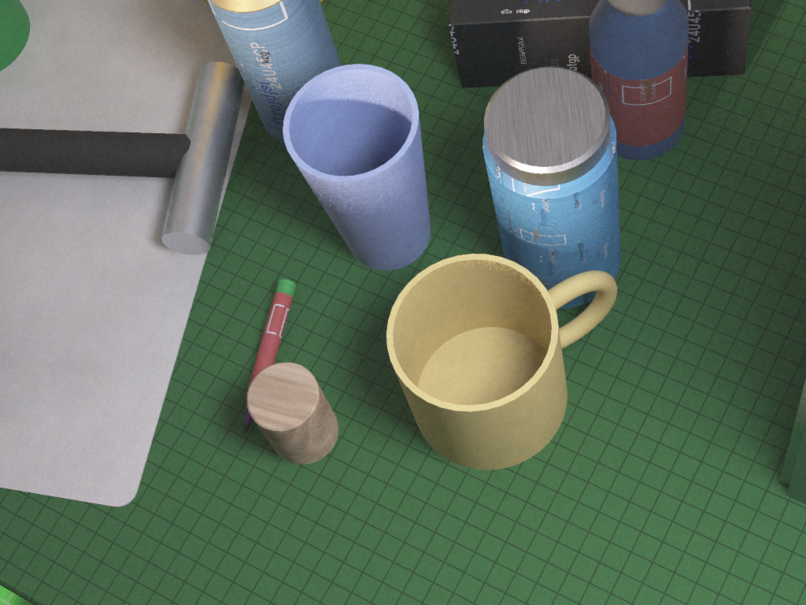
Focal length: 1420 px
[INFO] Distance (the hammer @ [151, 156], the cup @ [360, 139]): 13.1 centimetres.
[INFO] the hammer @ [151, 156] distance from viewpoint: 79.0 centimetres.
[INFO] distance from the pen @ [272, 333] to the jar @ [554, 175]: 20.1 centimetres.
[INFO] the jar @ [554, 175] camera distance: 61.6 centimetres.
